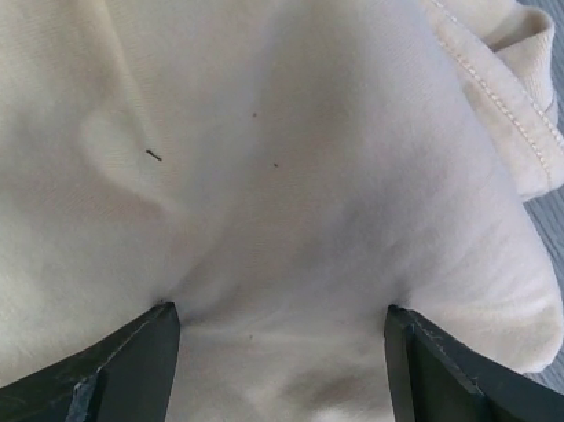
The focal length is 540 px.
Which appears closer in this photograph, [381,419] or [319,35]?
[319,35]

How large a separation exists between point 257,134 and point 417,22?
0.046 meters

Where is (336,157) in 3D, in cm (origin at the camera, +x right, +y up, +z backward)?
(1.3, 1.3, -13.1)

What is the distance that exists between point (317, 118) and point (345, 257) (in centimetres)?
3.6

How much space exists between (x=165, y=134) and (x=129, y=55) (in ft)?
0.060

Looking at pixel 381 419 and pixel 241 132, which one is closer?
pixel 241 132

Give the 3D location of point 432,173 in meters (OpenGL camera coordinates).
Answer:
(0.037, 0.009, -0.134)

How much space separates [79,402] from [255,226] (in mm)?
65

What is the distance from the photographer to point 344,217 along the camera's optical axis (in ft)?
0.442

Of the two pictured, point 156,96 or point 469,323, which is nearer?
point 156,96

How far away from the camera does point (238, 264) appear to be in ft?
0.455

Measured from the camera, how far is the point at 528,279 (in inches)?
5.85

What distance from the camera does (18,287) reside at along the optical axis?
129mm

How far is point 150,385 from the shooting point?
12.0 cm

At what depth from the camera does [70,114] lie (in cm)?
12.4

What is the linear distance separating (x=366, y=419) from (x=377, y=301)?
38mm

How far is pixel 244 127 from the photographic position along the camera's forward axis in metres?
0.130

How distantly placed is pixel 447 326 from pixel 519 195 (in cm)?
4.3

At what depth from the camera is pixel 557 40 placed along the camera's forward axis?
18.3cm

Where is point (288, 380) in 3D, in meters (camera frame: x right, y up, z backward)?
(0.002, -0.049, -0.151)

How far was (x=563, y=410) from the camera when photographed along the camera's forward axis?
76mm
